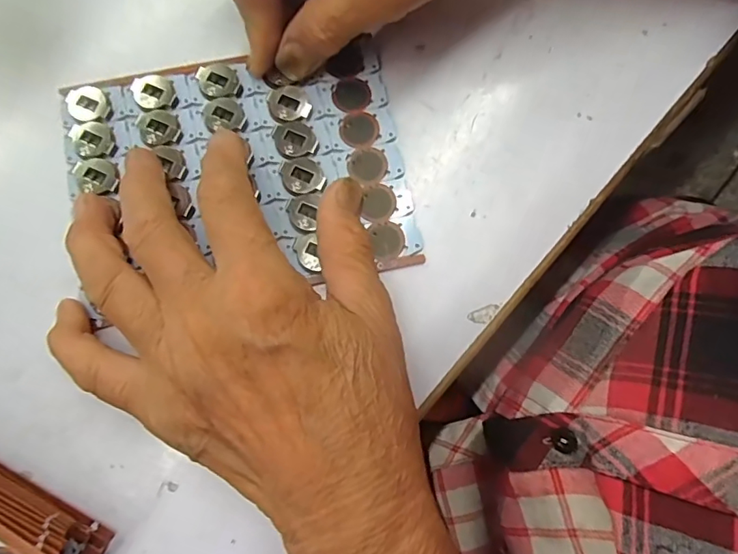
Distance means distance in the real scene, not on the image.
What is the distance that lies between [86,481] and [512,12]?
0.941 feet

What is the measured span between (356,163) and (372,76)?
0.146 ft

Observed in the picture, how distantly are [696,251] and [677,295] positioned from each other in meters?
0.044

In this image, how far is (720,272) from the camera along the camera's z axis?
8.78 inches

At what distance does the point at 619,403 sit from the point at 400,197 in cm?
13.9

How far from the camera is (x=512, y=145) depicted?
24.0 centimetres

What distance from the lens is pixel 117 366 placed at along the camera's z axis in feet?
0.619

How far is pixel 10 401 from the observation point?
20.9cm

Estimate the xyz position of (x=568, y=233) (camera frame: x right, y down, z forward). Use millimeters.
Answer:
(91, -20, 231)

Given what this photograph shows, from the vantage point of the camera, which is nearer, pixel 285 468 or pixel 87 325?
pixel 285 468

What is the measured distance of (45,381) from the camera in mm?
213

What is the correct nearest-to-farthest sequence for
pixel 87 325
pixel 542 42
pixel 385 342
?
pixel 385 342 → pixel 87 325 → pixel 542 42

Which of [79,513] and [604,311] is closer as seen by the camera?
[79,513]

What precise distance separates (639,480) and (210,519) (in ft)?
0.592

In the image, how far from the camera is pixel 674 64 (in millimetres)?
249

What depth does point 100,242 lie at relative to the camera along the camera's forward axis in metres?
0.197

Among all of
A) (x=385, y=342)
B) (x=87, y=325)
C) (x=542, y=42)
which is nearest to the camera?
(x=385, y=342)

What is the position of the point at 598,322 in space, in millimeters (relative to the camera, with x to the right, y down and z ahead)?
(121, 24, 267)

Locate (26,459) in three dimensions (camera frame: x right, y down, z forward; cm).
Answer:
(-13.9, 7.4, 20.4)

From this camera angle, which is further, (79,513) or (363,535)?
(79,513)

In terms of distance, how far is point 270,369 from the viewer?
6.41 inches

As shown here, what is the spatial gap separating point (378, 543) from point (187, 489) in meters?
0.090

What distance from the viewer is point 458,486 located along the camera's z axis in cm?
31.0
